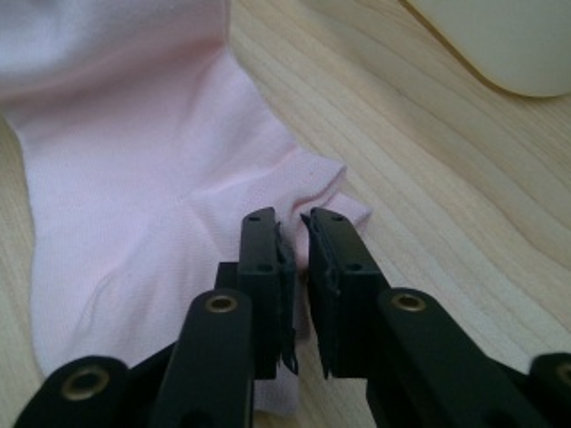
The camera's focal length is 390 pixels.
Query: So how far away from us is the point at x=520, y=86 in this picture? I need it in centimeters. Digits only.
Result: 14.9
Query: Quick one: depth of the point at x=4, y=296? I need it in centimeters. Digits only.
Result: 10.7
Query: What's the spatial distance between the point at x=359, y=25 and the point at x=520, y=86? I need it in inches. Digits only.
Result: 2.6
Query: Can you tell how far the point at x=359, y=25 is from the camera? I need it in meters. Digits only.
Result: 0.168
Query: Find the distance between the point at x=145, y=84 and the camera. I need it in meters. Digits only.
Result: 0.119
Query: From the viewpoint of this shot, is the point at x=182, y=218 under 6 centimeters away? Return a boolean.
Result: False
